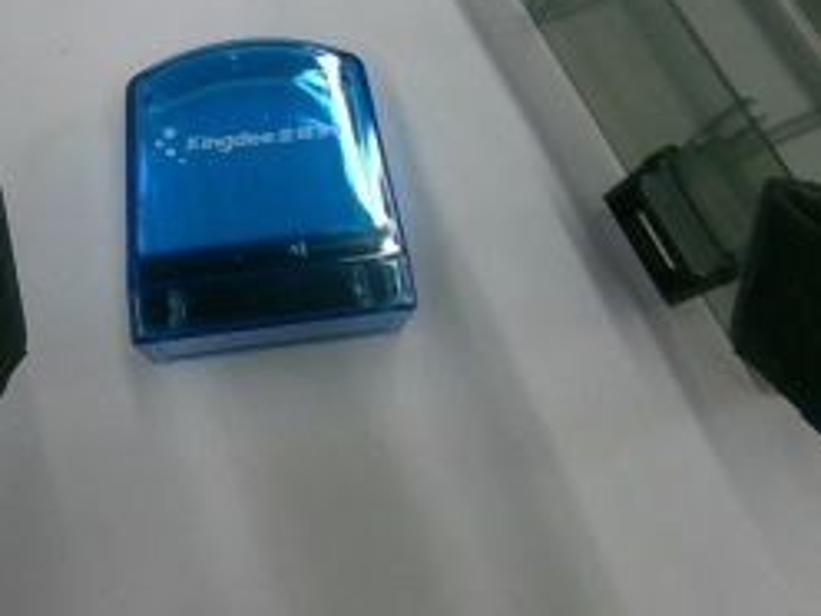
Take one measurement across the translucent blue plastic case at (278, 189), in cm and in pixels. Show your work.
Actual size ≈ 4.6 cm
Edge pixels: (131, 210), (384, 175)
Apparent size = √((384 − 131)² + (210 − 175)²) = 255 px
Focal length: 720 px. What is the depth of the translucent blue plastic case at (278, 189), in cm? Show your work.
Depth = focal length × actual size / apparent size = 720 × 4.6 / 255 = 13.0 cm
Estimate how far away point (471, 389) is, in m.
0.141
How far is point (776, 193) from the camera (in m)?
0.079
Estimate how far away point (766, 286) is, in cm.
8.1
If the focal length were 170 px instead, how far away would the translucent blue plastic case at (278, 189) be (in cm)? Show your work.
Depth = focal length × actual size / apparent size = 170 × 4.6 / 255 = 3.1 cm
